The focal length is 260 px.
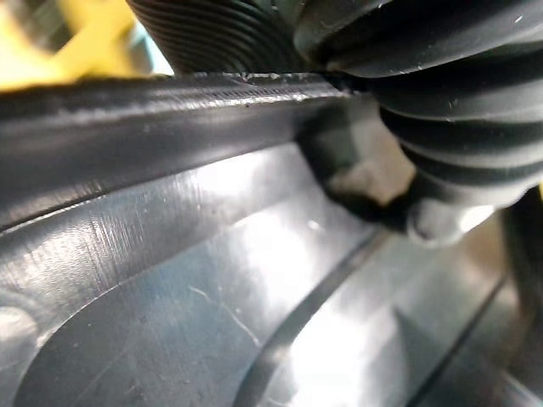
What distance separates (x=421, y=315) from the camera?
12.4 centimetres

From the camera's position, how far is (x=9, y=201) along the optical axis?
0.04 m

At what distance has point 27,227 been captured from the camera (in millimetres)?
50

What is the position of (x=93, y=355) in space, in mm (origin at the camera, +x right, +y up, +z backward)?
(-42, -32, -58)

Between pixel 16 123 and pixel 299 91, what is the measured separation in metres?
0.05

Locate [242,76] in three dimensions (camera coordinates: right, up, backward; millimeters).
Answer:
(-8, 28, -53)

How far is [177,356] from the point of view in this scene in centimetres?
7.0

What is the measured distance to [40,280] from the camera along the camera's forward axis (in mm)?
51

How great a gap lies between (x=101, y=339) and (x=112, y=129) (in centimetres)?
4.7

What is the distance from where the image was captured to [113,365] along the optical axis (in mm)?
60

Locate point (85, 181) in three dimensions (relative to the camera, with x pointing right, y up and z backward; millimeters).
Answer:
(-38, 6, -50)

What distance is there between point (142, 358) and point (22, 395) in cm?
2.3

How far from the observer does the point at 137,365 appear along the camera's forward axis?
0.207 feet

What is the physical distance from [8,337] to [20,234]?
0.02m

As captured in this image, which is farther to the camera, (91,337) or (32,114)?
(91,337)

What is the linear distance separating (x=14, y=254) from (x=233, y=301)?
0.05 metres

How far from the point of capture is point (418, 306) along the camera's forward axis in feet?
0.40

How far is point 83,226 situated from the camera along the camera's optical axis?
5.5 centimetres

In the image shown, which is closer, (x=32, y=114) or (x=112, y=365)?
(x=32, y=114)
